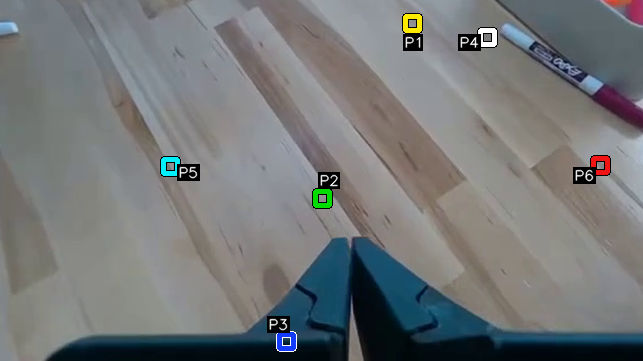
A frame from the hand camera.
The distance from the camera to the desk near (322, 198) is 0.272 metres.
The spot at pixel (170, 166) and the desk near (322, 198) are 0.114 metres apart.
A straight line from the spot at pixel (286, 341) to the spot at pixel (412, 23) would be 0.346 metres long.
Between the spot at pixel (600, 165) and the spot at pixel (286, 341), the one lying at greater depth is the spot at pixel (600, 165).
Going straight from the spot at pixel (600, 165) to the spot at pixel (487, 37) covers 0.137 metres.
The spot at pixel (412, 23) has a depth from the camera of 0.336 metres.
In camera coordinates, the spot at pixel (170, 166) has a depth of 0.281 metres.
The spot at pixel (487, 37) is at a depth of 0.331 metres.
